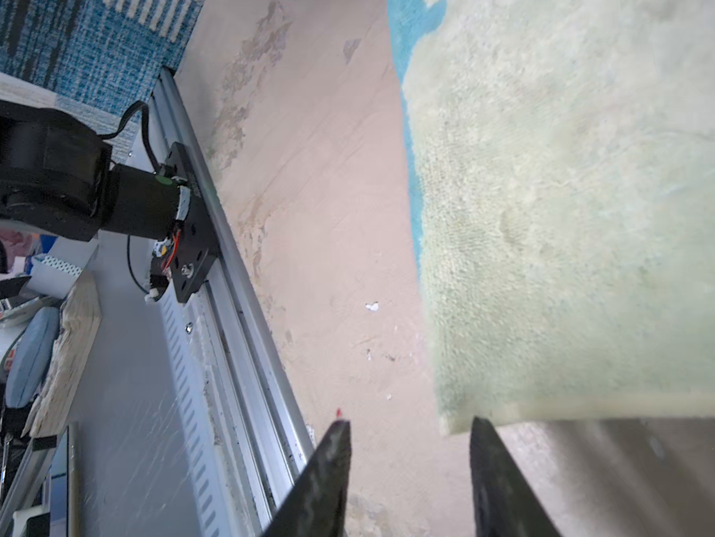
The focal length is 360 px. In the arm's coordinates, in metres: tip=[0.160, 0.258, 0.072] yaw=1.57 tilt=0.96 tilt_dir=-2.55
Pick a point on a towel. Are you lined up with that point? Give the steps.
Towel: pixel (664, 262)
Spot straight below the gripper: (467, 423)
Gap right in the picture: about 0.061 m
Gap up in the picture: about 0.043 m
Picture right, in the arm's axes = (cos(yaw), sin(yaw)) = (cos(1.57), sin(1.57)) = (0.001, 1.000)
Picture up, in the arm's axes = (-sin(yaw), cos(yaw)) = (-1.000, 0.001)
Move = gap right * picture right + gap up * picture up = 0.061 * (0.001, 1.000) + 0.043 * (-1.000, 0.001) = (-0.043, 0.061) m
Target = tip + move = (0.160, 0.258) + (-0.043, 0.061) = (0.117, 0.319) m
Distance to move = sqrt((-0.043)^2 + 0.061^2) = 0.075 m
Lined up (within 0.02 m)? 0.075 >= 0.02, so no
